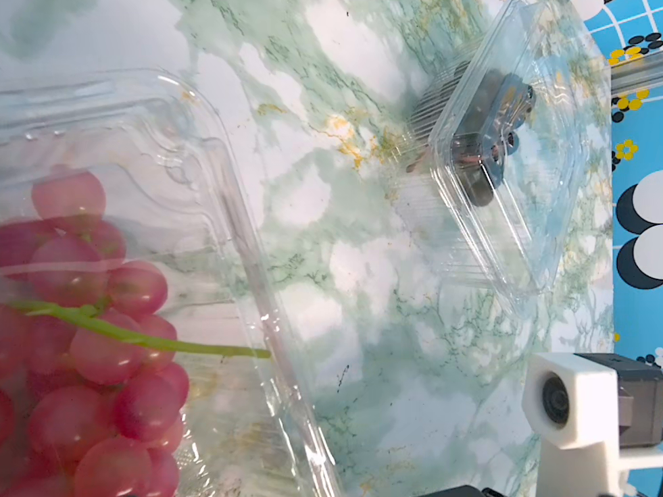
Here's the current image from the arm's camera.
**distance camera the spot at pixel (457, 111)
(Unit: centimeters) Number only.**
24.2

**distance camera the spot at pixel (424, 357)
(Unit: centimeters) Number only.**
30.5

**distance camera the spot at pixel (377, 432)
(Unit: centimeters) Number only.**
26.7

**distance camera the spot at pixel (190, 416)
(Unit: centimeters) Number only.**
18.7

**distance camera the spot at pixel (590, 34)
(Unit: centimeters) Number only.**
63.0

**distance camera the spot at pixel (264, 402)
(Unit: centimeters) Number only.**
21.2

